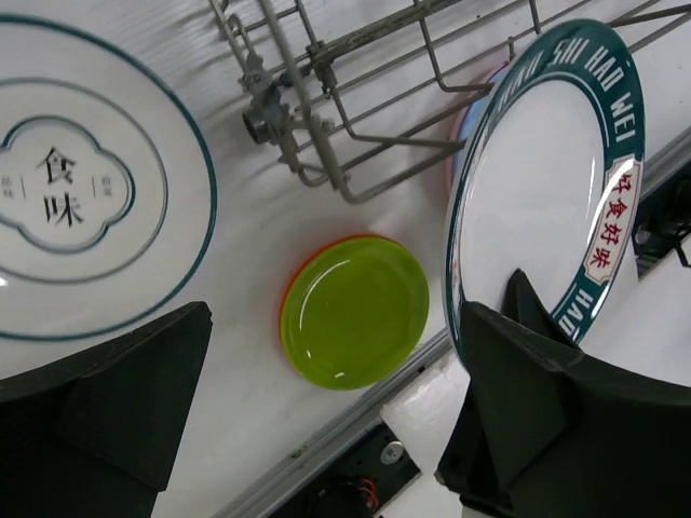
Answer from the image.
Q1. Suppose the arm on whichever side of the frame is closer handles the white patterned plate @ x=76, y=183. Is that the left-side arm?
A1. yes

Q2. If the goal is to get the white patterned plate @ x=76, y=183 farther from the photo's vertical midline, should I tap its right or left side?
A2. right

